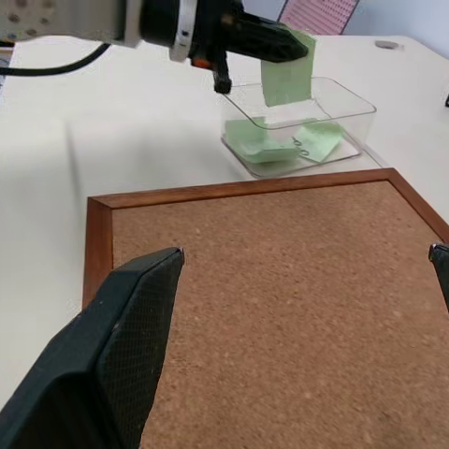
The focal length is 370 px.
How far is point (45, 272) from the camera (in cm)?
25.1
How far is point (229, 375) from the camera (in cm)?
20.2
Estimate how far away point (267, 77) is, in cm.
32.9
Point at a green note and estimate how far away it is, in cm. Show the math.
Pixel: (288, 79)
Edge pixels: (261, 64), (311, 69)
Span in pixels = √((311 − 261)² + (69 − 64)²) = 50 px
Real span ≈ 4.6 cm
Depth = focal length × real span / span in pixels = 370 × 4.6 / 50 = 34.0 cm
